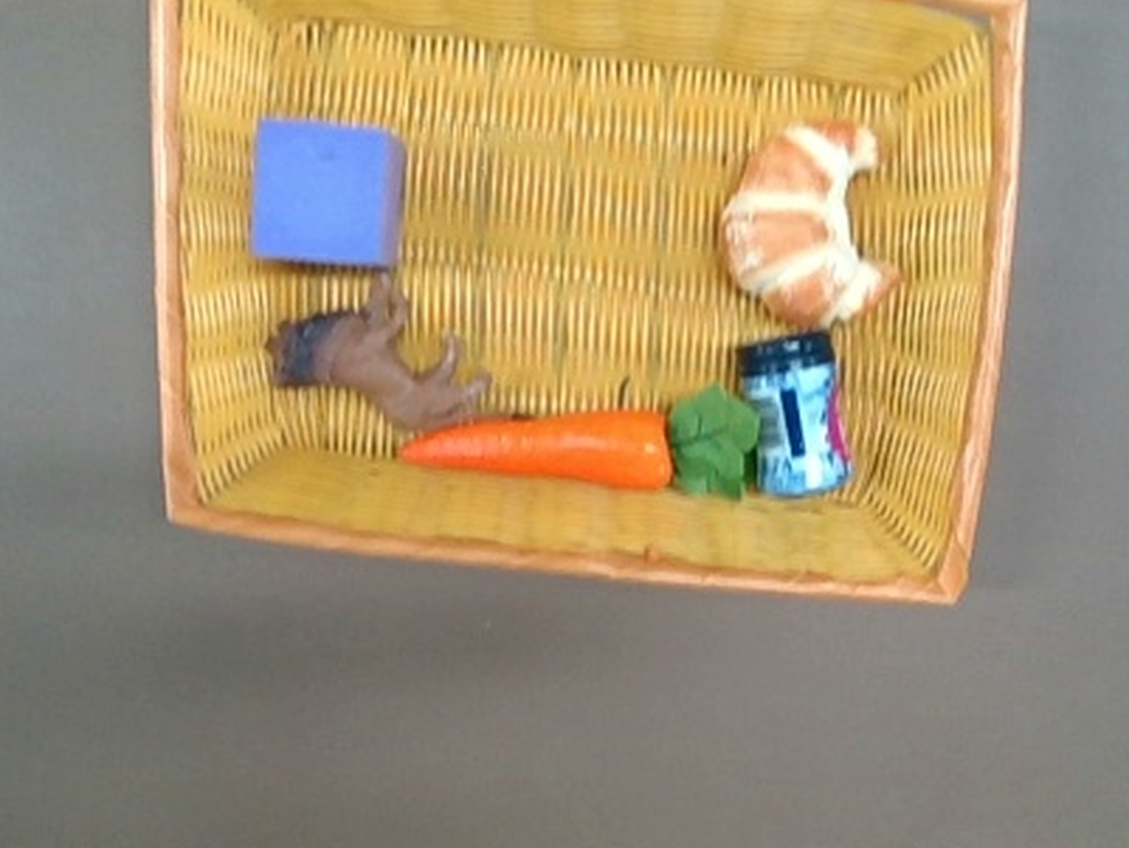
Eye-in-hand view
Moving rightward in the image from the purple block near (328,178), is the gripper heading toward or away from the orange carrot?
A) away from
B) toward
B)
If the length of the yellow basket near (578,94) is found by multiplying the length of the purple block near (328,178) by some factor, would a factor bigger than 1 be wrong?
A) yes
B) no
B)
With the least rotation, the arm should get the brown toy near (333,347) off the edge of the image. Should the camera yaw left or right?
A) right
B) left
A)
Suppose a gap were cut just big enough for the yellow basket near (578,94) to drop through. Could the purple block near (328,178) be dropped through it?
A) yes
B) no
A)
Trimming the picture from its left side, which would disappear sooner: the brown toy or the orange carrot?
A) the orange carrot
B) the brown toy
B)
